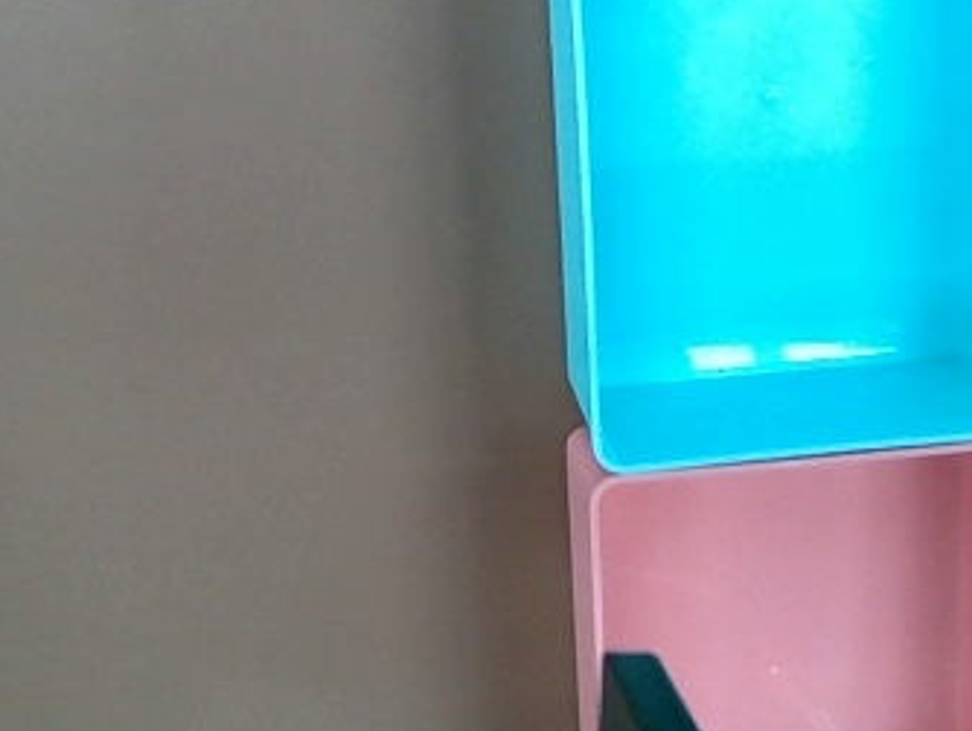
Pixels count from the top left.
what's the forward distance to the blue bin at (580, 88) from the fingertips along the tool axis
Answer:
33.3 cm more.
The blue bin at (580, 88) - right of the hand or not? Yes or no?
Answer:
Yes
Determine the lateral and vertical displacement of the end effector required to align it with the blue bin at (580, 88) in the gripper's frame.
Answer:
Move the gripper 11.2 cm right and 9.8 cm up.
